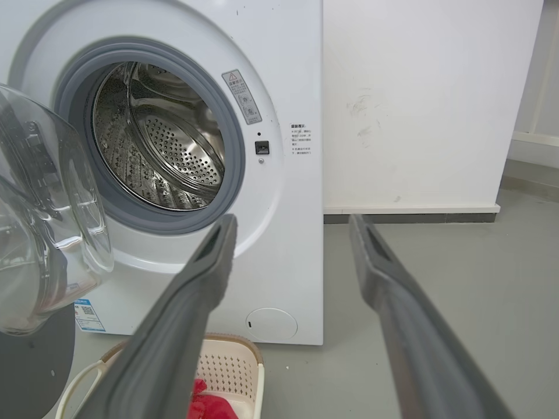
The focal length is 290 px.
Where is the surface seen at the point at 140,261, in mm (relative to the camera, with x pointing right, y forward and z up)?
(-290, 604, -107)

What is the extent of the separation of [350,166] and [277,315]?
636 millimetres

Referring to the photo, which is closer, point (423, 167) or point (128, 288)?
point (128, 288)

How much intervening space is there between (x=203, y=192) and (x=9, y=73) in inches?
20.92

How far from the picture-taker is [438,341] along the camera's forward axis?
0.06m

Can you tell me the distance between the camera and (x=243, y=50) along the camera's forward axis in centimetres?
39.0

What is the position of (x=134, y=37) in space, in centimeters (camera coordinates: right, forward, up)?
(-21.2, 41.7, 25.2)

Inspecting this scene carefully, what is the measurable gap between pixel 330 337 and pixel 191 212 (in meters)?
0.45

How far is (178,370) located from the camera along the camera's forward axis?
0.06 metres

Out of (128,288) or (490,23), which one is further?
(490,23)

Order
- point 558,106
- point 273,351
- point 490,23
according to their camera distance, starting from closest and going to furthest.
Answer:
point 273,351, point 490,23, point 558,106

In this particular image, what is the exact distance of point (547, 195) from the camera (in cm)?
122.5

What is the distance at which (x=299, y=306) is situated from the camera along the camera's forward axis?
597 mm

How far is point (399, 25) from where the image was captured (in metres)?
0.83

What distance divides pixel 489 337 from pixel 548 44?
1.30 m

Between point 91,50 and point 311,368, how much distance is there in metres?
0.72

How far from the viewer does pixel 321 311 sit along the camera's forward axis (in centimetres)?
59.8

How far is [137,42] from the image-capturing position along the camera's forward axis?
42.0 cm

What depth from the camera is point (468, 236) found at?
1.01m

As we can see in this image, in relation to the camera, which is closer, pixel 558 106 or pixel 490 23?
pixel 490 23

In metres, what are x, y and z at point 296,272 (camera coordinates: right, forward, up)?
(0.032, 0.555, -0.120)

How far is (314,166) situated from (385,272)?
380mm

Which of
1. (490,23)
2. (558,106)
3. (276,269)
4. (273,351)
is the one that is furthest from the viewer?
(558,106)
